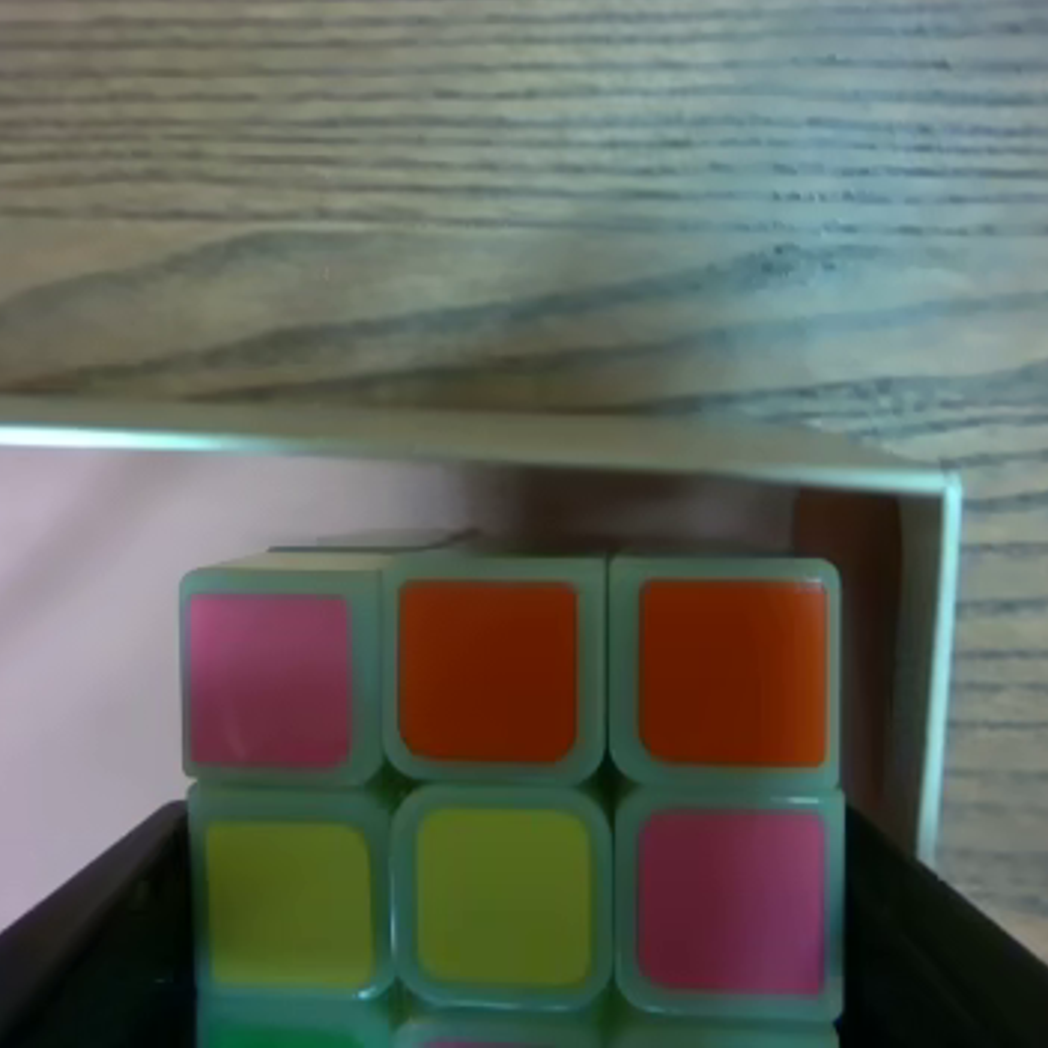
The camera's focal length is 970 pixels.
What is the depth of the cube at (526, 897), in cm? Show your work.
True span: about 1.8 cm
Edge pixels: (395, 897), (610, 897)
Span in pixels = 610 - 395 = 215 px
Distance = focal length * true span / span in pixels = 970 * 1.8 / 215 = 8.1 cm
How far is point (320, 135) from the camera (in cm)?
18.5
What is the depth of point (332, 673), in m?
0.082
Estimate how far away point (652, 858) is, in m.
0.079
